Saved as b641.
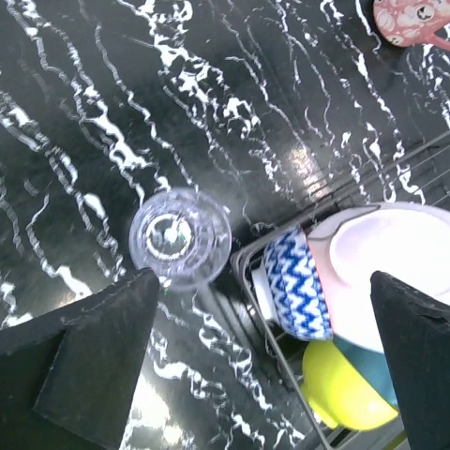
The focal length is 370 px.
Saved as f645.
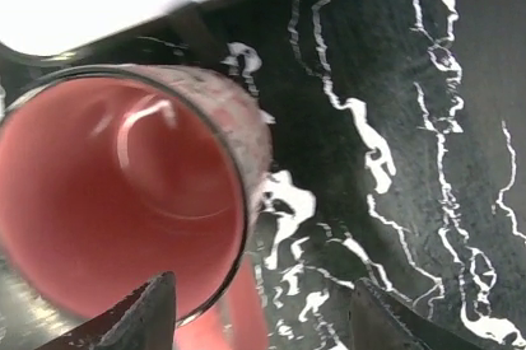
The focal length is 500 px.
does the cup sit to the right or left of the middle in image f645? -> left
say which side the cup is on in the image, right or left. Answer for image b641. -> right
